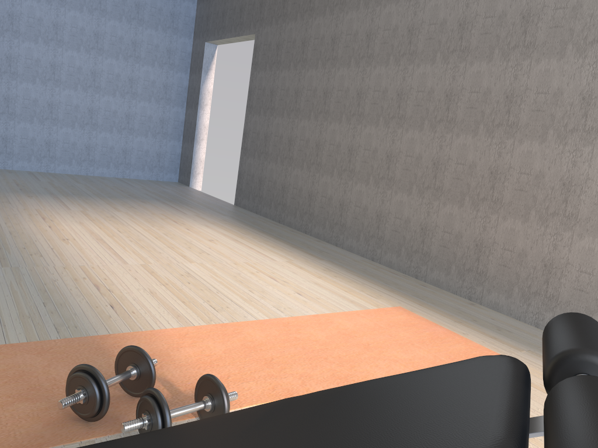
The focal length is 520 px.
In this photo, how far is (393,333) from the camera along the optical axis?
2.71 m

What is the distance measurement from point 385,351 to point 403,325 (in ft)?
1.47

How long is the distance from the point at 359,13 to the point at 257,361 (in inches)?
139

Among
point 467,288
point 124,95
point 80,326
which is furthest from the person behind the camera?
point 124,95

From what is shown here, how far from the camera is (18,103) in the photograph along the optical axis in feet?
21.5

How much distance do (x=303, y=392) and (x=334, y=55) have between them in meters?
3.70

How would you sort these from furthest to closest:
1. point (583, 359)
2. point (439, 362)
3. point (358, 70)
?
point (358, 70)
point (439, 362)
point (583, 359)

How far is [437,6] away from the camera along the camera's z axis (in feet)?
12.7

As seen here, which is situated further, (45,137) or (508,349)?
(45,137)

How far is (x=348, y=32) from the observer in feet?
15.4

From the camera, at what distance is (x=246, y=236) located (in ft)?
15.2

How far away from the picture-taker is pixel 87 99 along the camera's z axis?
6990 mm

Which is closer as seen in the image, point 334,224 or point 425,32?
point 425,32

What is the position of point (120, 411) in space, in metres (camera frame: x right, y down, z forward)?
(-0.57, 0.60, 1.64)

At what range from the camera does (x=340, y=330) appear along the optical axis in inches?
104

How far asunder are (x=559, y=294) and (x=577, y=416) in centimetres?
296

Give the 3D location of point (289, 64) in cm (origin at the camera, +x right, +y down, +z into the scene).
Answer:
(-10, -169, 549)

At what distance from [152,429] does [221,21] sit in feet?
20.8

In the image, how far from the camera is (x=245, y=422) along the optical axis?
820 millimetres

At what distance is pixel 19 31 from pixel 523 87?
5.97 meters

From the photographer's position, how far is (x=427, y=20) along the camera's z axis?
3947 millimetres

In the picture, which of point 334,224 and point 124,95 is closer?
point 334,224

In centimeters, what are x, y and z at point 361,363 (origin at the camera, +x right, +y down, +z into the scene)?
(28, 61, 228)
